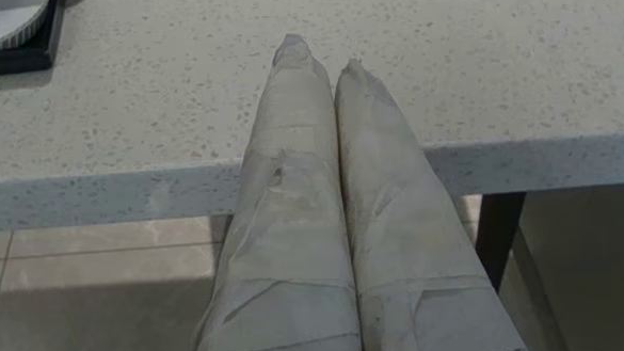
distance from camera to the point at 584,216	1037 millimeters.
farther object (the point at 153,191 | the point at 78,285)	The point at 78,285.
the point at 618,5 to the point at 89,204 straight line	326 millimeters.
further back: the point at 618,5 or the point at 89,204	The point at 618,5.
